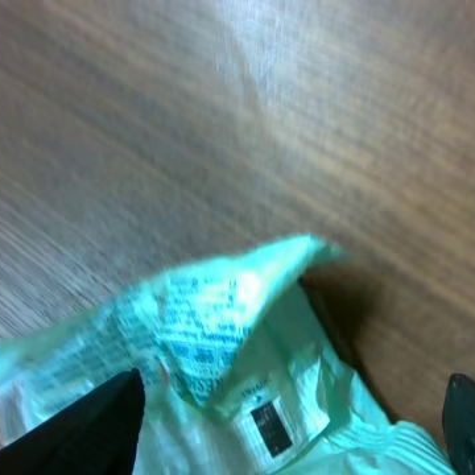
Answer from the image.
**Question:** You're looking through the wrist camera. How would you move to aim straight at the green packet @ (263, 408), in cm?
**Answer:** 0.8cm to the left / 1.5cm down

**Question:** how far is the green packet @ (263, 408) in front of gripper along the direction its pointing
(Unit: cm)
**Answer:** About 1.0cm

